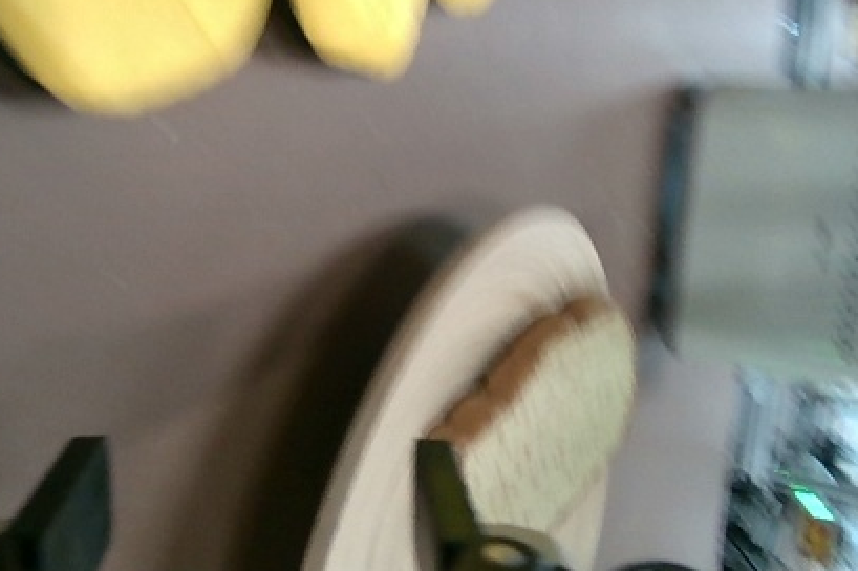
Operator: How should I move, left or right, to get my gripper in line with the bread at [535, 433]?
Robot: Right.
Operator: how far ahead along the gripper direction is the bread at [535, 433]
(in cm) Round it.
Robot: Roughly 16cm.
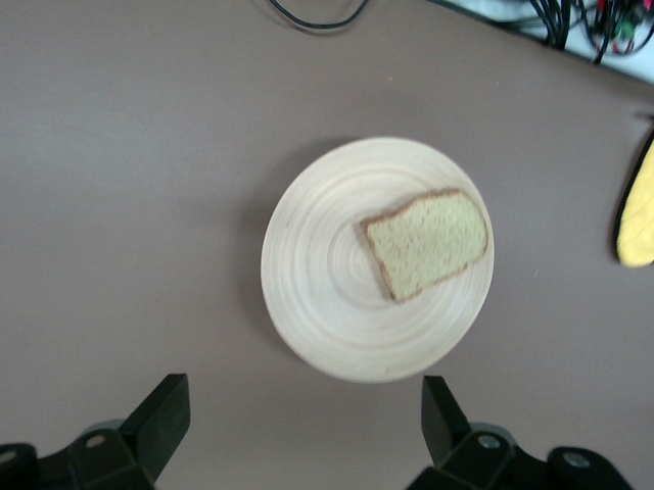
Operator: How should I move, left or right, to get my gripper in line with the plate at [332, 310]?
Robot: Right.
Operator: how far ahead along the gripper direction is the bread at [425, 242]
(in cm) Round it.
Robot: Roughly 34cm.
